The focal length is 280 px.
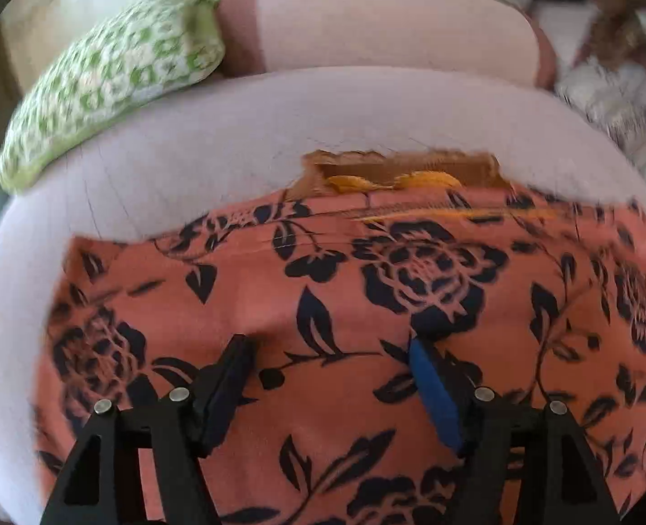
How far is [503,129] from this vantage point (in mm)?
294

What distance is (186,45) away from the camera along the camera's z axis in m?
0.294

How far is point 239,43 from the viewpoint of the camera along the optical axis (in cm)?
38.3

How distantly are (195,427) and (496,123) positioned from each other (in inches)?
17.38

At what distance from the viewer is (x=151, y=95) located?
0.317m

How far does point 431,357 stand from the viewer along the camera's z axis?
0.093 meters

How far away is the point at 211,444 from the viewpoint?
6.5 centimetres

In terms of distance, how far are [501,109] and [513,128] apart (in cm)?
6.7

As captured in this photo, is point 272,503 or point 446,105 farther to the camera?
point 446,105

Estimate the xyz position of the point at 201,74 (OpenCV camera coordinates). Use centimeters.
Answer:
(-19.2, -29.5, 33.7)

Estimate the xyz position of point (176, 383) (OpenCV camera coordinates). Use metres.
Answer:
(-0.064, 0.053, 0.102)

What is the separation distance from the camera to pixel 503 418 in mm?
58

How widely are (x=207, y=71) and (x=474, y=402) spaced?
49.5 centimetres

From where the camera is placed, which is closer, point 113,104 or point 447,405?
point 447,405

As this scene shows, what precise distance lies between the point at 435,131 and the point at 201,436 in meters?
0.348

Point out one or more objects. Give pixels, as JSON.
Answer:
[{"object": "floral garment", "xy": [374, 299]}]

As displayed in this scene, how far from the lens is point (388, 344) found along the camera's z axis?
11.3 centimetres

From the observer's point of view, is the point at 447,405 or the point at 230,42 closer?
the point at 447,405
